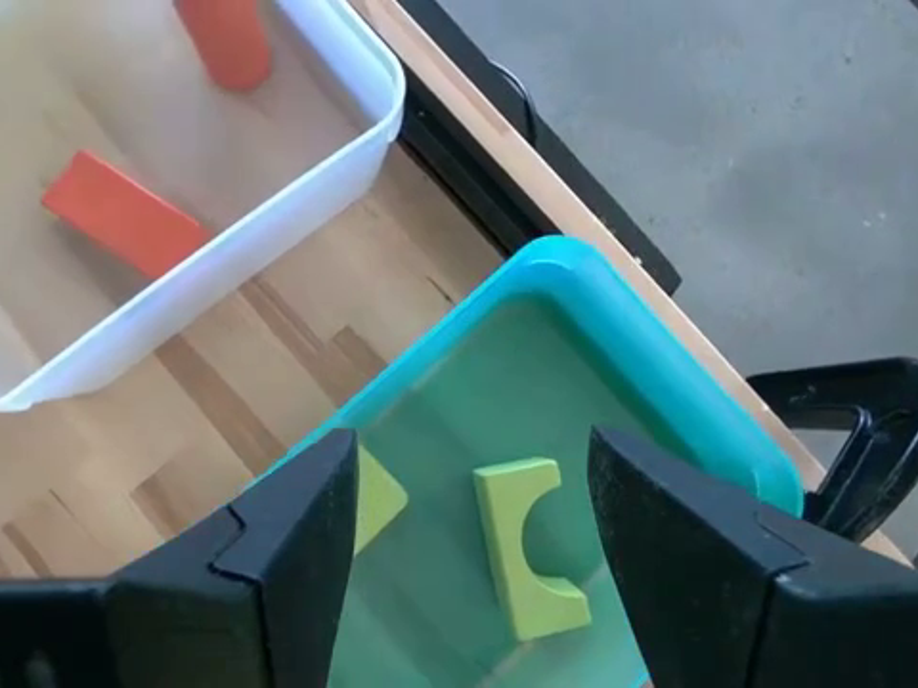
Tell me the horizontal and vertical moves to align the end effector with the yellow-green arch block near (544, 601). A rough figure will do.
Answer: right: 4 centimeters, down: 11 centimeters
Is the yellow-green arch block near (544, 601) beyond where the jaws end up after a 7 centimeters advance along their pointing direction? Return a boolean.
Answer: true
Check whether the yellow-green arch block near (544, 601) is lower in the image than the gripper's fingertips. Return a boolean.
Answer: true
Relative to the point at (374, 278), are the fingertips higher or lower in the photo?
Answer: lower
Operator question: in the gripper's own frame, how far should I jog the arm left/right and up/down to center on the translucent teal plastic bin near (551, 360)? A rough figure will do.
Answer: right: 5 centimeters, down: 4 centimeters
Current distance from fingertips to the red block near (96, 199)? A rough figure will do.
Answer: 22 centimeters
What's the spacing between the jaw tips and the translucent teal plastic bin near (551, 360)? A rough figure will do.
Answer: 17 centimeters
